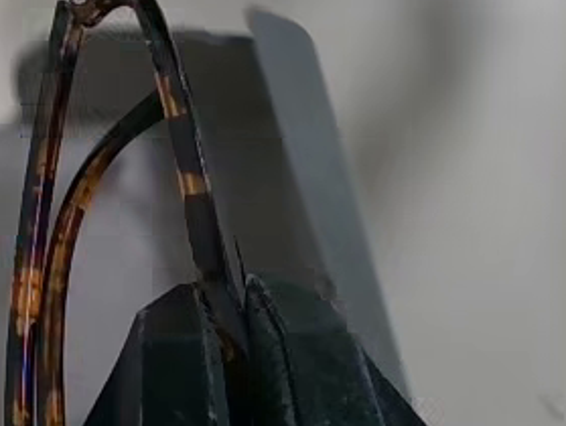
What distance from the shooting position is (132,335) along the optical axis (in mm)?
77

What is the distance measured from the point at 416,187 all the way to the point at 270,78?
4.1 cm

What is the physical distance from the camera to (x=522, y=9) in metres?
0.207

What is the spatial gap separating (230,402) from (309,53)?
12.9 cm

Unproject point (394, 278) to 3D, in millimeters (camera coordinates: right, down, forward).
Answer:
(22, 13, 162)

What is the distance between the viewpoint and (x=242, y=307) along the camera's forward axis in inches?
3.33

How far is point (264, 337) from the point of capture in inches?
3.06

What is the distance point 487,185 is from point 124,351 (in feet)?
0.391

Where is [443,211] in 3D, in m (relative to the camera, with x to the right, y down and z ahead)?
(0.033, 0.000, 0.173)

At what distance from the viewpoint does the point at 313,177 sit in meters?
0.171

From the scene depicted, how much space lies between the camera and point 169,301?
8.4 cm

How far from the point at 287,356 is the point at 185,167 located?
42mm

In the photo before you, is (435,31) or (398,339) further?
(435,31)

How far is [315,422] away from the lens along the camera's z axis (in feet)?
0.219

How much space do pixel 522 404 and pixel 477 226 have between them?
1.48 inches

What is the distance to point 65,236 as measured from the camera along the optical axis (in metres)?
0.138

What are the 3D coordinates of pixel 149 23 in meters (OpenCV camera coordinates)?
(-0.021, -0.030, 0.126)

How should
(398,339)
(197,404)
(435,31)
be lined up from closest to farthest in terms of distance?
(197,404)
(398,339)
(435,31)

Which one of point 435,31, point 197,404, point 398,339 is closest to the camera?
point 197,404

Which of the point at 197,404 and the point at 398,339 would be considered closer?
the point at 197,404

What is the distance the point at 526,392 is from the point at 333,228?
0.154ft

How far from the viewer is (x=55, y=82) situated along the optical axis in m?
0.144
